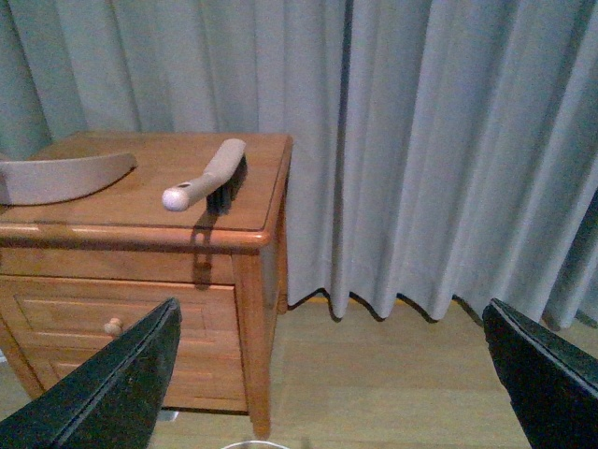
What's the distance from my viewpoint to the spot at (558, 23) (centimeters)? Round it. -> 68 cm
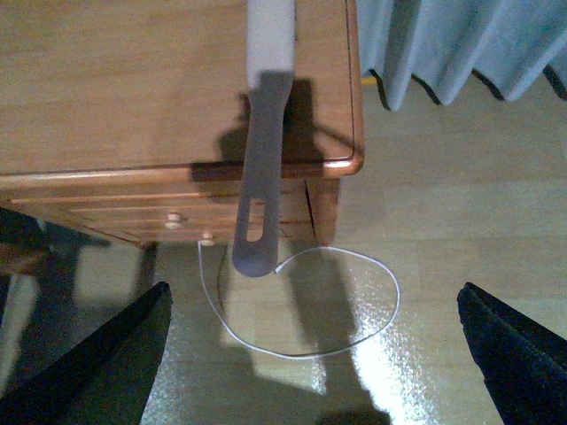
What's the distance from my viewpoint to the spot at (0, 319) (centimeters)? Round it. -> 77 cm
